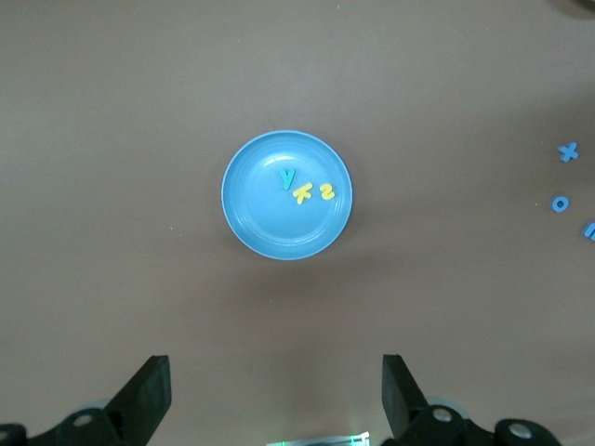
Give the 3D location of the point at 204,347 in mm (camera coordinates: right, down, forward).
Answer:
(-167, 212, 629)

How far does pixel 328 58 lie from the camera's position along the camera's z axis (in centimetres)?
52.2

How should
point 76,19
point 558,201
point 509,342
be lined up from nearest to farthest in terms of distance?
point 76,19 → point 558,201 → point 509,342

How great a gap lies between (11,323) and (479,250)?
805 mm

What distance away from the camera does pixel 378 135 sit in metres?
0.547

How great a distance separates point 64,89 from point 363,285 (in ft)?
1.813

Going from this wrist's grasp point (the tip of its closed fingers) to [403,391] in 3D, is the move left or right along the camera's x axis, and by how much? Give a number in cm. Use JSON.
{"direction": "right", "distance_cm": 4.5}

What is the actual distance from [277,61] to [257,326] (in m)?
0.426

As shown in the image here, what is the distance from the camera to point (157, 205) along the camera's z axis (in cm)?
57.2

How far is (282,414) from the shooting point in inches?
25.97

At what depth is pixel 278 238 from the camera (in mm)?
575

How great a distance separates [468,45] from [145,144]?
0.501 meters

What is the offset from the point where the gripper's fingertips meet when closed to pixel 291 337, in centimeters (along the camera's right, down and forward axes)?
(-0.5, 13.0, 46.0)

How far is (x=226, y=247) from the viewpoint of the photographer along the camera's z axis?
0.588 metres

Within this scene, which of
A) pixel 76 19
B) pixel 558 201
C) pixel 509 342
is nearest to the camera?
pixel 76 19

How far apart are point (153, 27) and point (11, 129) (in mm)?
271

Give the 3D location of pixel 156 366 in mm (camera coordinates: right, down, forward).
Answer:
(-55, 53, 137)

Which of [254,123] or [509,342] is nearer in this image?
[254,123]

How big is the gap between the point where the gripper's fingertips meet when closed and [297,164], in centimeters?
41.7

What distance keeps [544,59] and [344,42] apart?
294 mm

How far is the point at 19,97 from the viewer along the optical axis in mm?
535

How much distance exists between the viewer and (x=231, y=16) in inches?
20.08

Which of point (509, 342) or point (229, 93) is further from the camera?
point (509, 342)

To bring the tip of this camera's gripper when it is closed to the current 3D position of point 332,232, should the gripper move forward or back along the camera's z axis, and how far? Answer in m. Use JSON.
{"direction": "forward", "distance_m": 0.398}

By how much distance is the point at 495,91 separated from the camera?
532 mm

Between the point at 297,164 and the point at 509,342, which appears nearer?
the point at 297,164

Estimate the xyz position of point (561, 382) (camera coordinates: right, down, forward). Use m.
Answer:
(0.471, 0.280, 0.644)
